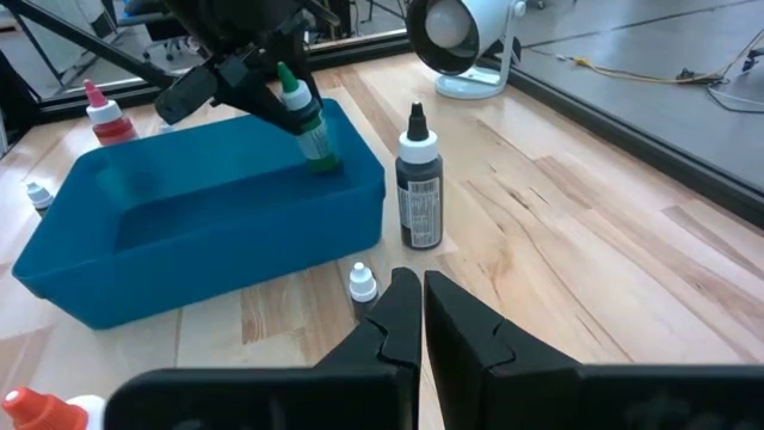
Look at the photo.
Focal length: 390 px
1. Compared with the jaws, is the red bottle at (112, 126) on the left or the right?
left
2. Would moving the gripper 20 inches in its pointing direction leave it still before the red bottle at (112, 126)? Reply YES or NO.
NO
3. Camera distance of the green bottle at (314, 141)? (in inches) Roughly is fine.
15 inches
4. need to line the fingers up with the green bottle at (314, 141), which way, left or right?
left
